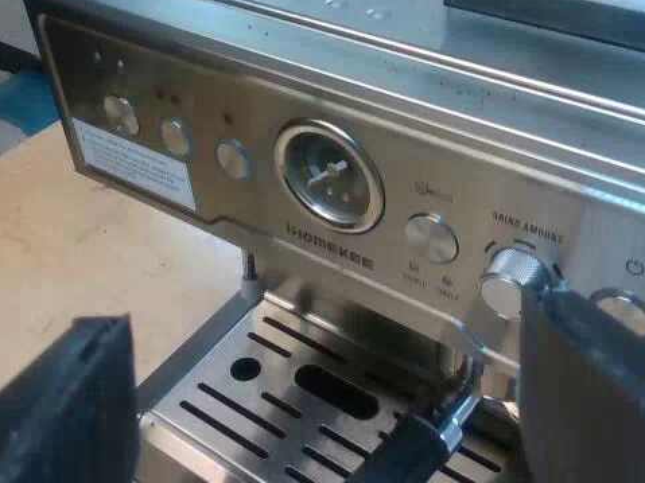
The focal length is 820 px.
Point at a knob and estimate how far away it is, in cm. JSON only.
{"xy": [513, 271], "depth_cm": 24.3}
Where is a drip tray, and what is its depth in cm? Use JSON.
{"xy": [287, 402], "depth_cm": 48.5}
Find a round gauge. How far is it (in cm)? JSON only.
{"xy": [329, 174], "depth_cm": 28.8}
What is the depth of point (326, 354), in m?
0.513
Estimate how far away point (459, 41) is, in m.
0.269
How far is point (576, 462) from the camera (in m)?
0.100
